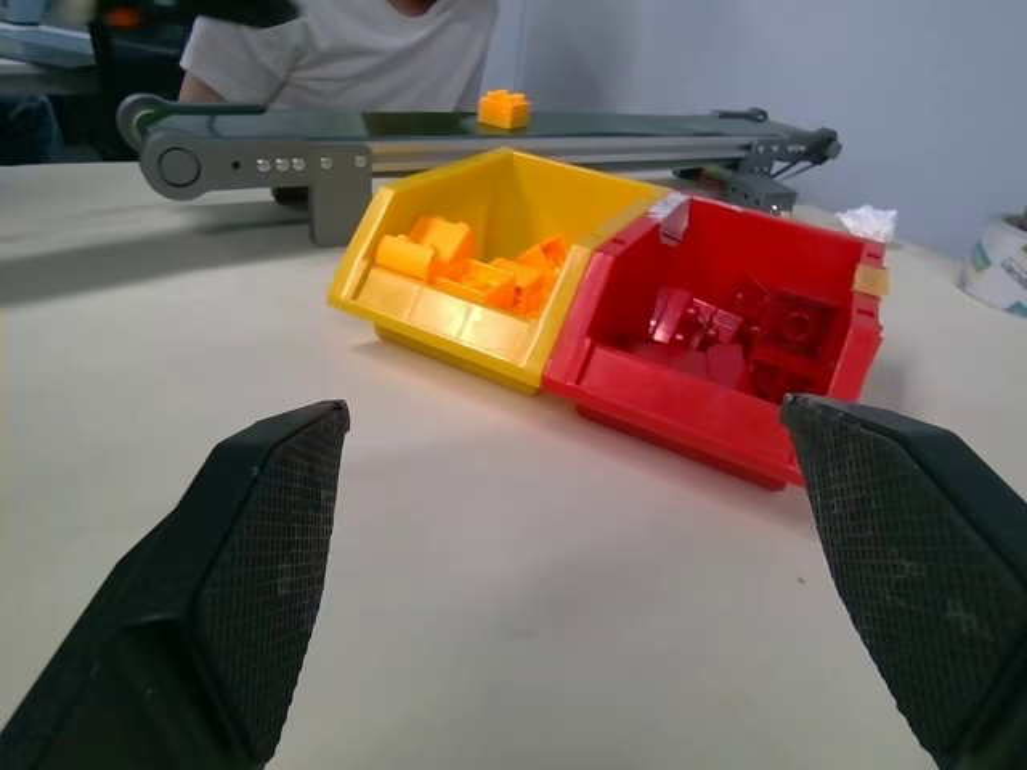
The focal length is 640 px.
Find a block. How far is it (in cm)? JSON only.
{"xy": [501, 108], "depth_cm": 53.1}
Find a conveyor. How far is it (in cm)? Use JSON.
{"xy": [198, 148], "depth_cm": 36.8}
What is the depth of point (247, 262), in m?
0.41
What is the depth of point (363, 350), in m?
0.32
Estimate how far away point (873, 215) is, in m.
0.62
